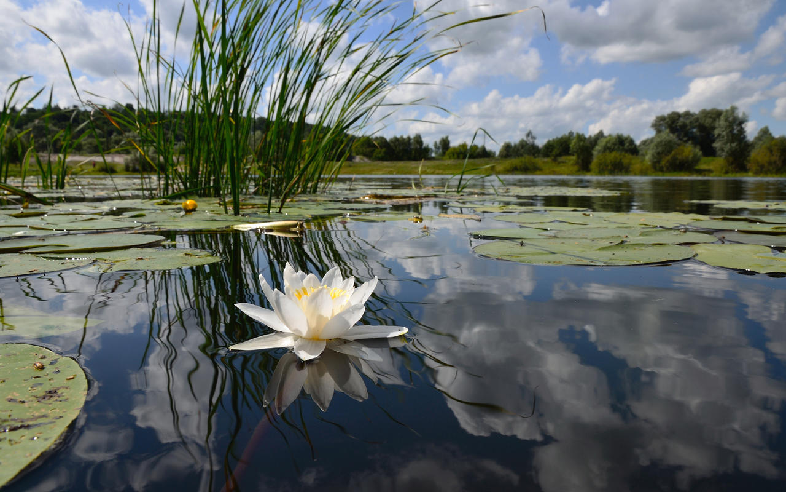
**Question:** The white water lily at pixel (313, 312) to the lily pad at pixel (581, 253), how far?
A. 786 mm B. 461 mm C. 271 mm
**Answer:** C

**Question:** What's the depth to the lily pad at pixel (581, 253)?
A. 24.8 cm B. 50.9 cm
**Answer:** B

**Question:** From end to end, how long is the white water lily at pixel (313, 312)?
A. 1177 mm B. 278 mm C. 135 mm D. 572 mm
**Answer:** C

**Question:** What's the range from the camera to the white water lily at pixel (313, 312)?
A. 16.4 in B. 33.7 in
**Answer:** A

